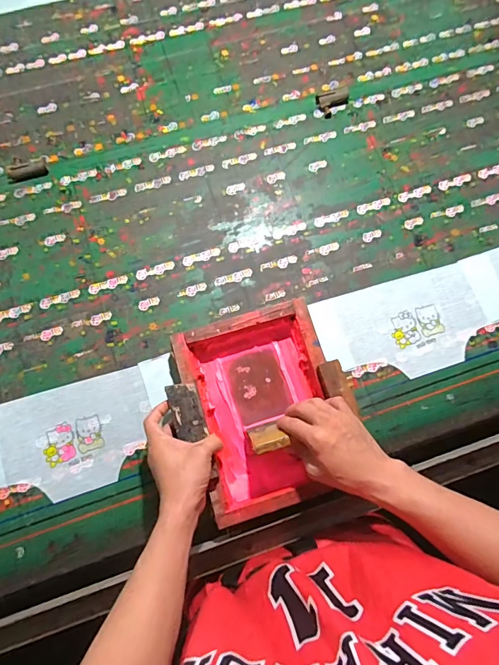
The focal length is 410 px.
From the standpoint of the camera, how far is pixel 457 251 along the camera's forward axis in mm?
678

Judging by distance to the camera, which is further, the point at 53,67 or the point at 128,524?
the point at 53,67

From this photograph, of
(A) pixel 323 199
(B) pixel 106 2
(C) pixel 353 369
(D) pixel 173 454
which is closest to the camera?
(D) pixel 173 454

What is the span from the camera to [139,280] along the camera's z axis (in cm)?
65.3

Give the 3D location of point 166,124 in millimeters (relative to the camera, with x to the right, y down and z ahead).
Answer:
(-147, -369, 729)

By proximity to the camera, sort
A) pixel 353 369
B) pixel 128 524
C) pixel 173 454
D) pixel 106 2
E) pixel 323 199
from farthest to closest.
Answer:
1. pixel 106 2
2. pixel 323 199
3. pixel 353 369
4. pixel 128 524
5. pixel 173 454

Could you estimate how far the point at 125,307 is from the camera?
2.107 ft

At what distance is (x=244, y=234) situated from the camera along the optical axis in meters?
0.676

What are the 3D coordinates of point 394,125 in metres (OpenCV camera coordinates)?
(0.262, -0.374, 0.741)

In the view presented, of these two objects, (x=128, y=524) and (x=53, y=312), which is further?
(x=53, y=312)

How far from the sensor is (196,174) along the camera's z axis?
0.705 m

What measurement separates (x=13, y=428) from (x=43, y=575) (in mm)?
202

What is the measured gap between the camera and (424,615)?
288mm

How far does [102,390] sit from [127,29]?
686 mm

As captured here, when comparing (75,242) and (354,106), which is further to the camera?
(354,106)

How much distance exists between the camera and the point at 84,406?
23.69 inches

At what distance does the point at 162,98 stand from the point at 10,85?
10.92 inches

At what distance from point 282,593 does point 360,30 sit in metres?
0.942

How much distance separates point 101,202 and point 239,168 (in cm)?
24.2

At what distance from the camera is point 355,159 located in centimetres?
71.8

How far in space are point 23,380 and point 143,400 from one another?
0.598ft

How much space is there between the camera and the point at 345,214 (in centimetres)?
68.9

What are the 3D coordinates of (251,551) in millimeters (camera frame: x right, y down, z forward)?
(2, 305, 571)
